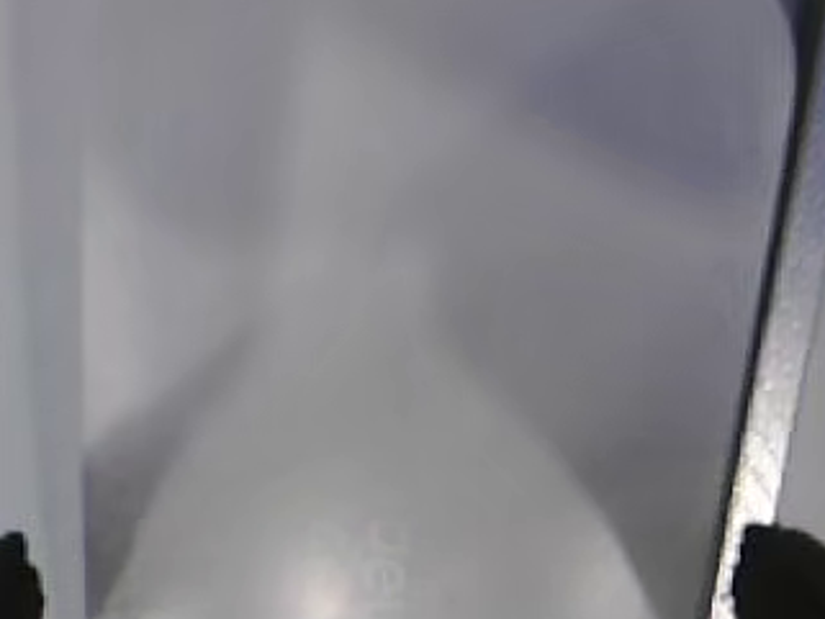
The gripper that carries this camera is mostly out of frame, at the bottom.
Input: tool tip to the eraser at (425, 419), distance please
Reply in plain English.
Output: roughly 19 millimeters
